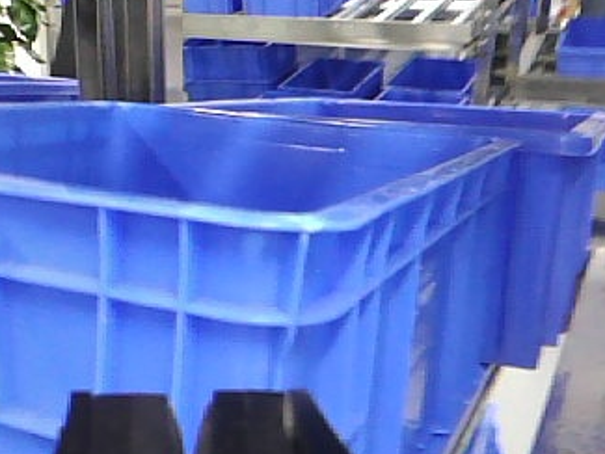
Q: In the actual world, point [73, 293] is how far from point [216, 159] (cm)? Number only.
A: 42.9
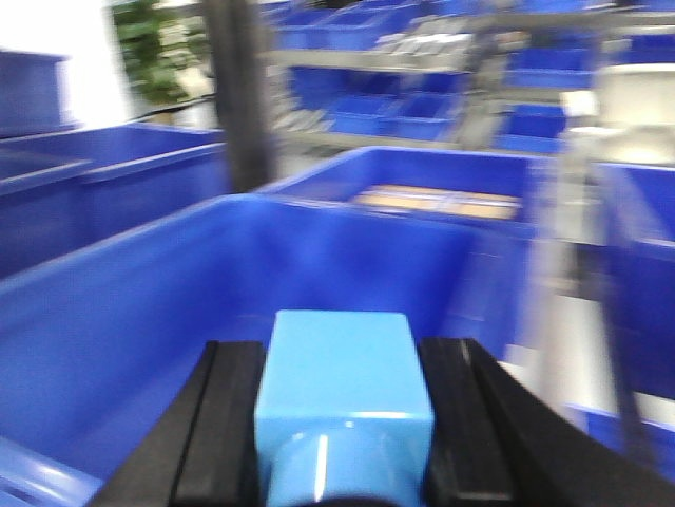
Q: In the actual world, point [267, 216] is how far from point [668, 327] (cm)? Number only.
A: 43.8
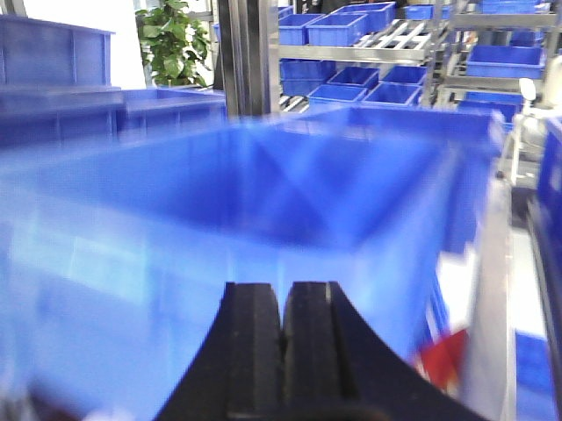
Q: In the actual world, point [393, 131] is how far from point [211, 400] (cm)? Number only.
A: 98.5
